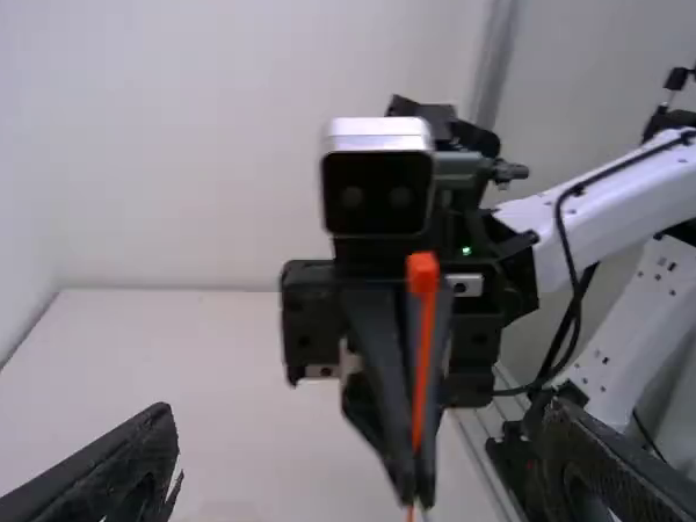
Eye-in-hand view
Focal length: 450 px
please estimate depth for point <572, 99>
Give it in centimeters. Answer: 77.6
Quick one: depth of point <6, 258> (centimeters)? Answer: 70.7
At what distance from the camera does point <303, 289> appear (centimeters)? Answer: 18.9
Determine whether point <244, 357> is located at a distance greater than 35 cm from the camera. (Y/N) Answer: Y
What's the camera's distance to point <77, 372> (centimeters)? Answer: 68.7
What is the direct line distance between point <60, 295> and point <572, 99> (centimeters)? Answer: 100.3
